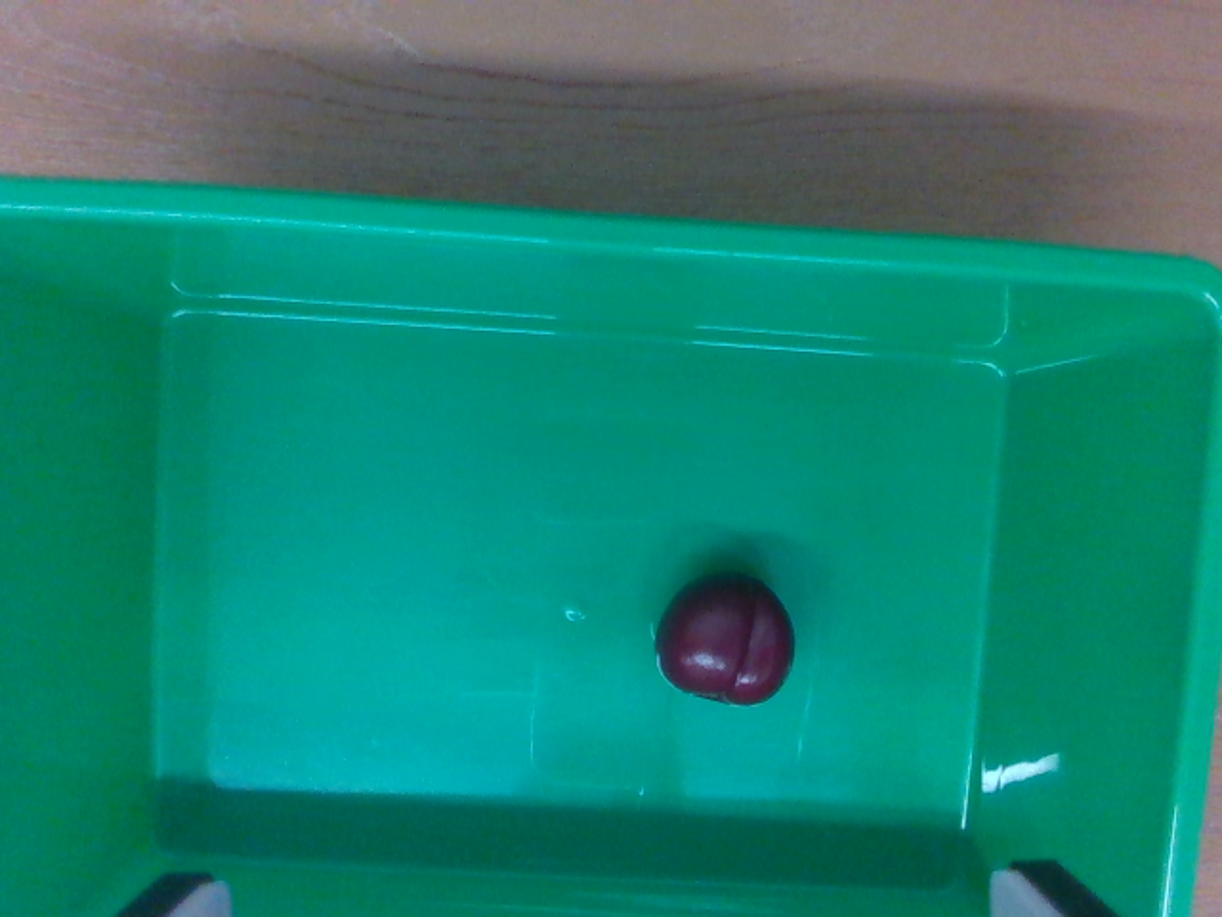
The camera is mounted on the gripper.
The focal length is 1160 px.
What gripper opening do I need for the dark red fruit?
1. 2 centimeters 2. 3 centimeters 3. 5 centimeters 4. 1 centimeter
3
How far away from the viewer does the dark red fruit sit?
1. 21 centimeters 2. 5 centimeters 3. 45 centimeters 4. 10 centimeters
3
Tell me the distance from the camera to the green bin.
1. 84 centimeters 2. 54 centimeters 3. 35 centimeters
3
What's the z-distance of the wooden table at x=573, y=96 from the camera?
1. 94 centimeters 2. 46 centimeters
2
